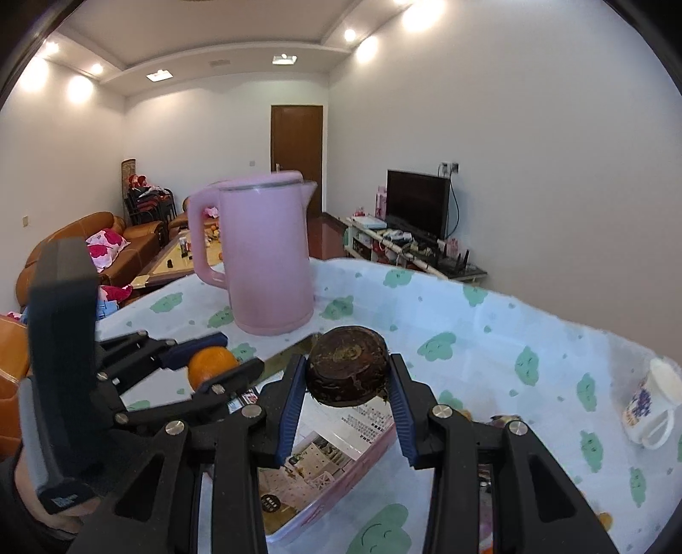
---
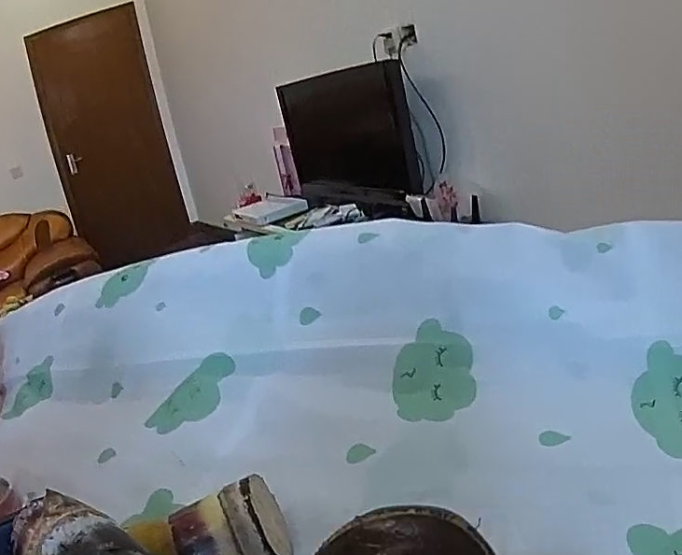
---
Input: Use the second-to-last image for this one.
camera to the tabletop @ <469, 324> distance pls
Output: It's 0.367 meters away.
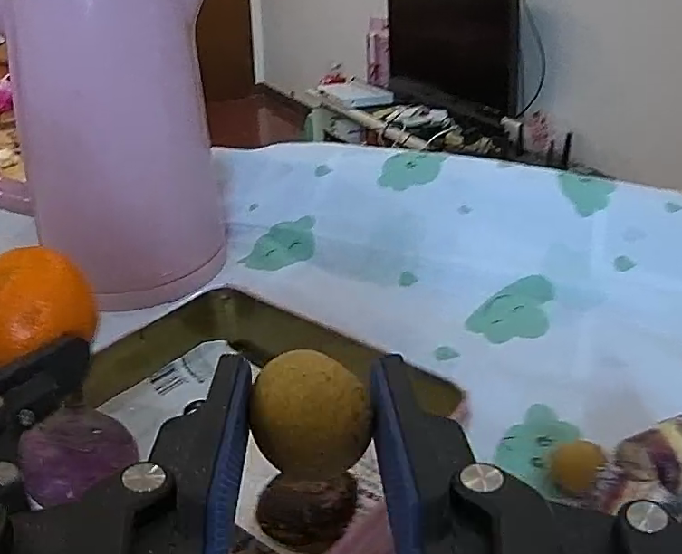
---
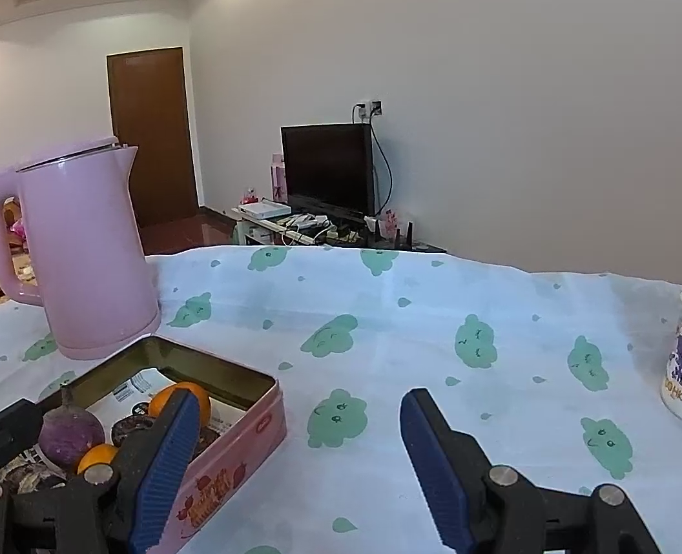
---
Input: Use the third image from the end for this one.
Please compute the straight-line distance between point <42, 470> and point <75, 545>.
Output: It comes to 0.198 meters.
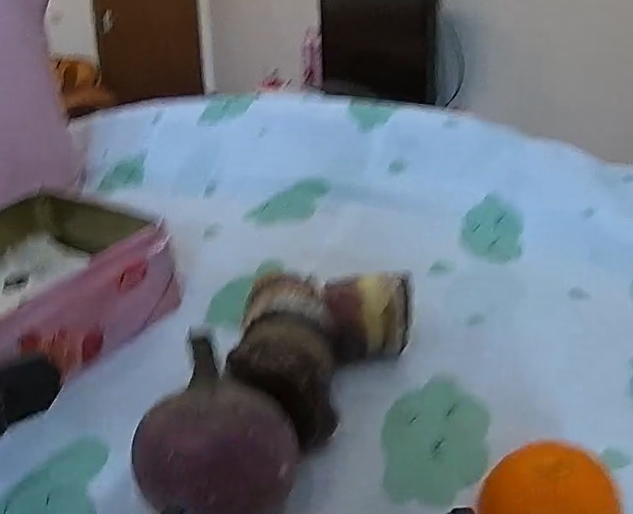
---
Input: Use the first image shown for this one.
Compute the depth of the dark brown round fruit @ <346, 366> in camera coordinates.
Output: Maybe 0.105 meters.
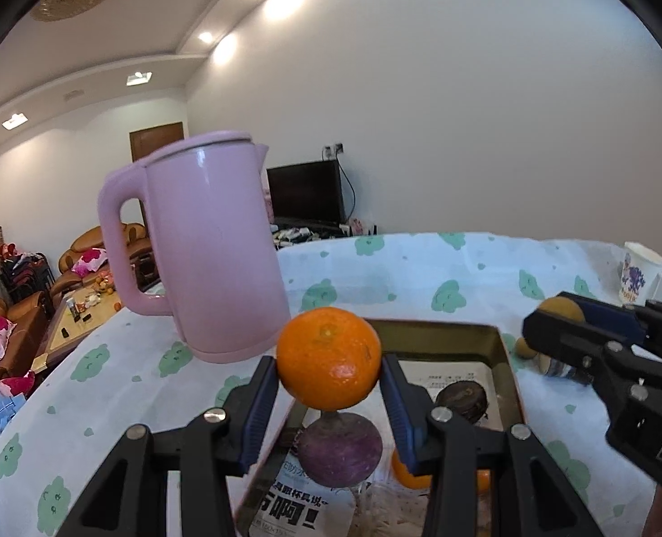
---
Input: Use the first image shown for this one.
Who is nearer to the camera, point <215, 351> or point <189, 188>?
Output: Pretty sure it's point <215, 351>.
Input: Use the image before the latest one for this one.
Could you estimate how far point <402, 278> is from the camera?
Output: I'd estimate 0.230 meters.
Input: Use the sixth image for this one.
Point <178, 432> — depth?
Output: 0.065 meters, roughly.
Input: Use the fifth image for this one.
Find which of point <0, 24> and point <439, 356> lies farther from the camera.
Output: That would be point <0, 24>.
